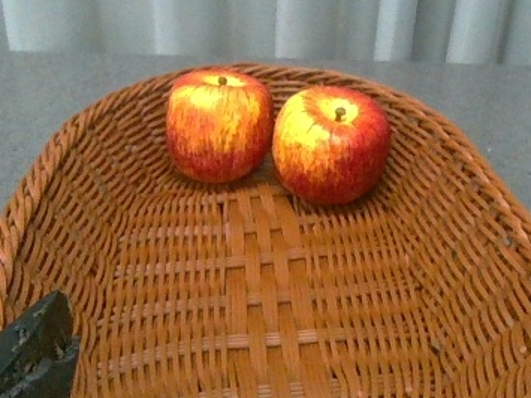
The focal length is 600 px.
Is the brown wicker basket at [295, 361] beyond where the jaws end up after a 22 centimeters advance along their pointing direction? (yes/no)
no
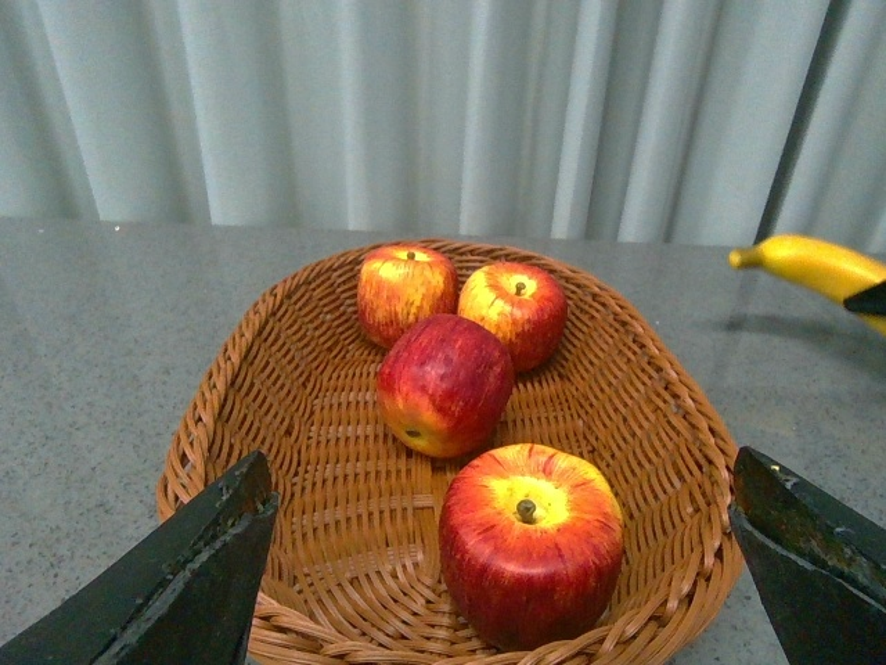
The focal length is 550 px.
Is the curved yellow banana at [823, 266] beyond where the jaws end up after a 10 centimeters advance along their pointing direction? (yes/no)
yes
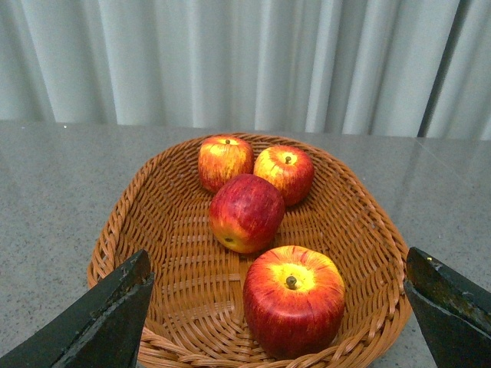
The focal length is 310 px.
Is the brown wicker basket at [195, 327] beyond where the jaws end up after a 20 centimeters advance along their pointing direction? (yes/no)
no
